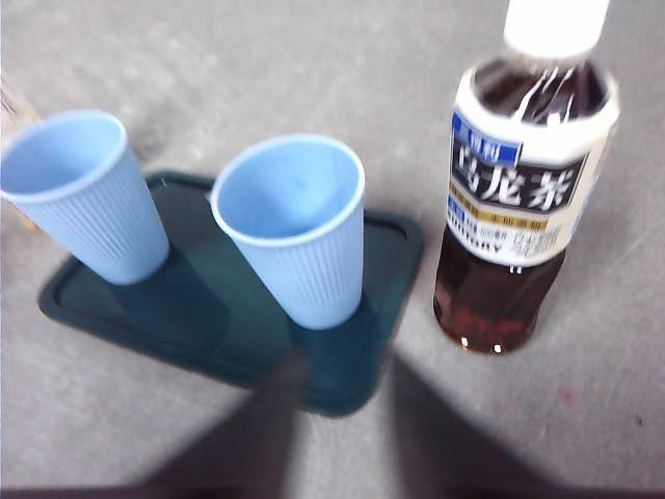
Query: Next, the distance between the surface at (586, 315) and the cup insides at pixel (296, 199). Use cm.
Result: Just about 19.6 centimeters.
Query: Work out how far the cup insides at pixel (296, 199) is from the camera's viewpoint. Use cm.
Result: Looks like 29.4 centimeters.
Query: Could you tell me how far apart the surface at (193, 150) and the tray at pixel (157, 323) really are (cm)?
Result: Approximately 18.7 centimeters.
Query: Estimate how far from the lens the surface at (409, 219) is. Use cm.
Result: Estimated at 35.3 centimeters.
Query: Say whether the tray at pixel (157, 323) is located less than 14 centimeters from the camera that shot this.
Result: no
